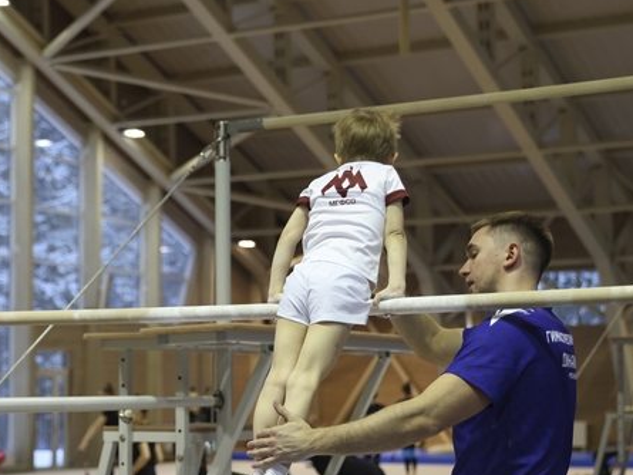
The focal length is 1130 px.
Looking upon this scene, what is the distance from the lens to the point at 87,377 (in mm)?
24051

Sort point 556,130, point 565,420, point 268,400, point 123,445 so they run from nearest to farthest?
1. point 565,420
2. point 268,400
3. point 123,445
4. point 556,130

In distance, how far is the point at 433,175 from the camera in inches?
968

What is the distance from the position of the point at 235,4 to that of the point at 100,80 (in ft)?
17.1

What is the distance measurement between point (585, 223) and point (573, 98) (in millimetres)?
3071

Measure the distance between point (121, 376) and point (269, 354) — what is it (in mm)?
889

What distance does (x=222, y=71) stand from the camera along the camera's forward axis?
2268 cm

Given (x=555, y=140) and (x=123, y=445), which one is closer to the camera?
(x=123, y=445)

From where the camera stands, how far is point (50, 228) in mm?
23469

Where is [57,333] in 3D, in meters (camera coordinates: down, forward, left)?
(2.01, 23.37, 5.43)

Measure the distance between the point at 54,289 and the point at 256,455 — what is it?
21289 millimetres

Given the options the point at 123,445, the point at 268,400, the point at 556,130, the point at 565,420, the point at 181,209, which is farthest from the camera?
the point at 181,209

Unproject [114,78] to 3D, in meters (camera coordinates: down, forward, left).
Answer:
(-3.06, 21.73, 3.90)

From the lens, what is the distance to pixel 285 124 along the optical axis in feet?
19.2

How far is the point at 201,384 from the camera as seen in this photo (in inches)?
1076

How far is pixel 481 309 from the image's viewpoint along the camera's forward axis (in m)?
3.25

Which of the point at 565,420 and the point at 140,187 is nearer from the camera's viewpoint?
the point at 565,420

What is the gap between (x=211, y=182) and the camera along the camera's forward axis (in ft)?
85.0

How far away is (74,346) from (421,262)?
7993 millimetres

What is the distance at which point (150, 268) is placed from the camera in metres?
25.8

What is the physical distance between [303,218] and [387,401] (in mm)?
23848

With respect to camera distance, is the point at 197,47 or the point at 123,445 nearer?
the point at 123,445

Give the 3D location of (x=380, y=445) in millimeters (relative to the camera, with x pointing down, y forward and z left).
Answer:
(496, 2679, -152)
